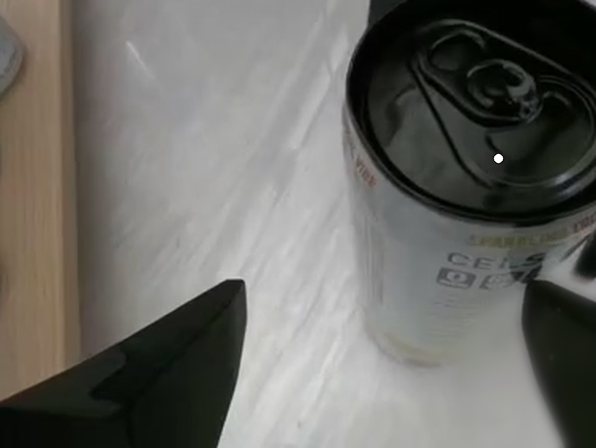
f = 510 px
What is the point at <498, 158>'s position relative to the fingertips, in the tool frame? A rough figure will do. 2 cm to the right, 3 cm up and 0 cm forward in the hand's frame.
